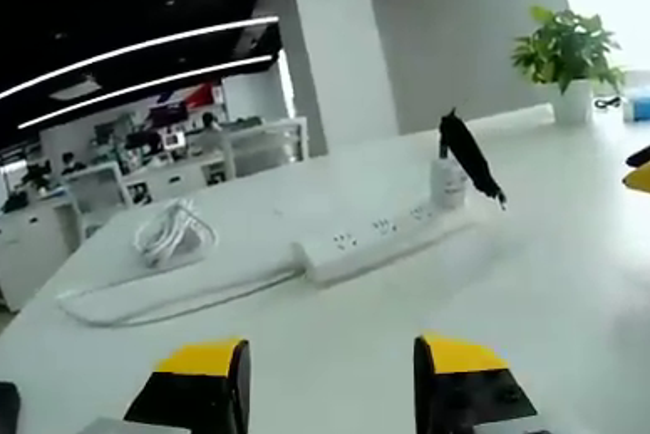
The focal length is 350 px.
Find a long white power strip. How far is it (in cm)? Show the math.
Position in the image: (364, 245)
Opposite edges: (378, 218), (391, 258)
Size in pixels = √((391 − 378)² + (258 − 218)²) = 42 px
True size ≈ 4.3 cm
Depth = focal length × true size ÷ size in pixels = 350 × 4.3 ÷ 42 = 35.8 cm
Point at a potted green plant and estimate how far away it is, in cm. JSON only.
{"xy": [562, 56], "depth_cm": 78.0}
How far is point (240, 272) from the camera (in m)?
0.39
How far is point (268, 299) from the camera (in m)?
0.32
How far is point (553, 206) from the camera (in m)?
0.36
